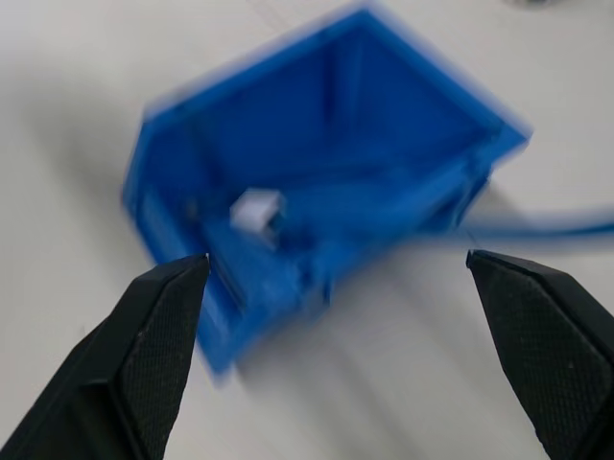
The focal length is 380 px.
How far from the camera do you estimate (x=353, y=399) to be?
0.188 metres

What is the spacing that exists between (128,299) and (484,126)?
0.596 ft

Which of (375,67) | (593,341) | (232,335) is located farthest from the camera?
(375,67)

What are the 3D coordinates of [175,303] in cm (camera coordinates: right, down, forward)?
(-2.6, 1.5, 7.7)

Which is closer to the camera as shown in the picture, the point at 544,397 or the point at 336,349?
the point at 544,397

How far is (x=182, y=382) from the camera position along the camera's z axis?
8.0cm

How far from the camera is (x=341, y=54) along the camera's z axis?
0.207 metres

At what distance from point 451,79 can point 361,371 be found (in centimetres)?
15.7

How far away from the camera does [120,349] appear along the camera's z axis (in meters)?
0.060

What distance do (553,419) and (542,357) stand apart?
0.011m

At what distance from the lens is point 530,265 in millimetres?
83

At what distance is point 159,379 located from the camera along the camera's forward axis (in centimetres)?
6.8

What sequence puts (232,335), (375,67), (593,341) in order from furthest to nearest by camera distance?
(375,67)
(232,335)
(593,341)

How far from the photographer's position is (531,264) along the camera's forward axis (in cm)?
8.4

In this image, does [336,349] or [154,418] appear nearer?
[154,418]

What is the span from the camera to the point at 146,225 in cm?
19.7

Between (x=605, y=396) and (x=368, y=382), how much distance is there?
142 mm

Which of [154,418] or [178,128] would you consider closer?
[154,418]

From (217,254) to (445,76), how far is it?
0.155 meters

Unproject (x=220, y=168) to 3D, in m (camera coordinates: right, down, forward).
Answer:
(-0.046, -0.035, 0.214)

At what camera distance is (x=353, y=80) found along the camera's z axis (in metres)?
0.223

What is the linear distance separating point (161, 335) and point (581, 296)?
0.080 meters

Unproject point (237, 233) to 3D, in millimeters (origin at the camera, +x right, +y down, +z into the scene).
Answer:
(-37, 2, 218)
